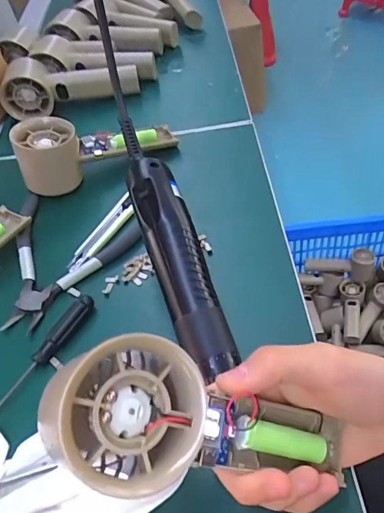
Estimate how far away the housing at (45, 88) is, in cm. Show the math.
Endpoints: (0, 94), (136, 69)
Real size: about 16.9 cm
Size in the image = sqrt((136 - 0)^2 + (94 - 69)^2) = 138 px
Focal length: about 430 px
Distance from the camera = focal length * real size / size in the image = 430 * 16.9 / 138 = 52.7 cm
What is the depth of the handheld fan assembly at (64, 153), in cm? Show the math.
Endpoints: (22, 175), (167, 126)
Real size: about 15.8 cm
Size in the image = sqrt((167 - 22)^2 + (175 - 126)^2) = 153 px
Distance from the camera = focal length * real size / size in the image = 430 * 15.8 / 153 = 44.4 cm
